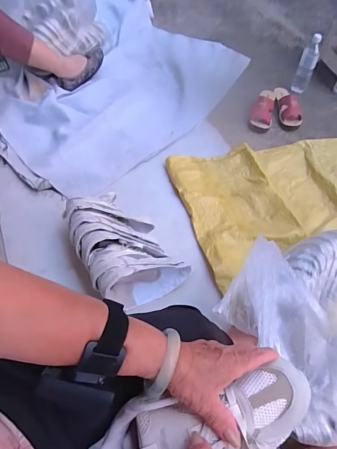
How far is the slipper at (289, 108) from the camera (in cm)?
131.7
